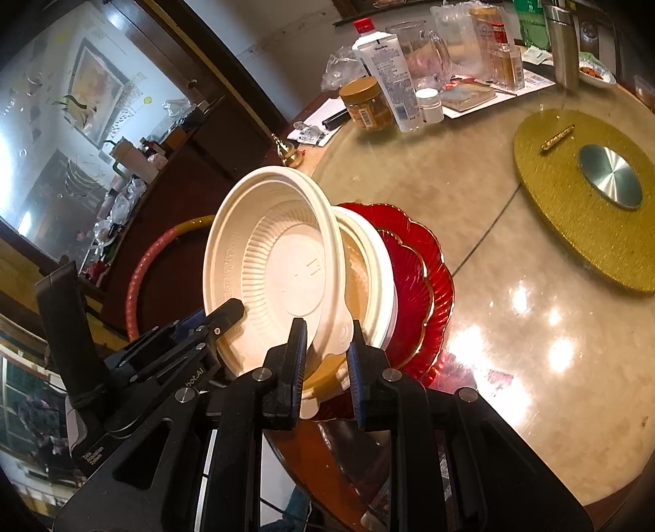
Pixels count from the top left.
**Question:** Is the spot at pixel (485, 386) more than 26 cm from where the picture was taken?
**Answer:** No.

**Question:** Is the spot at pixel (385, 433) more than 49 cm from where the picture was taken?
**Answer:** No.

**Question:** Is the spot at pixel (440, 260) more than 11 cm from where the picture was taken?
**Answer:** Yes.

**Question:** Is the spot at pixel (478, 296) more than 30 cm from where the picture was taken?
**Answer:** No.

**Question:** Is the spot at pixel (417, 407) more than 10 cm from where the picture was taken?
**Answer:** No.

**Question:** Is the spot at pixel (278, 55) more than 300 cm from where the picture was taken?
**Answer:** No.

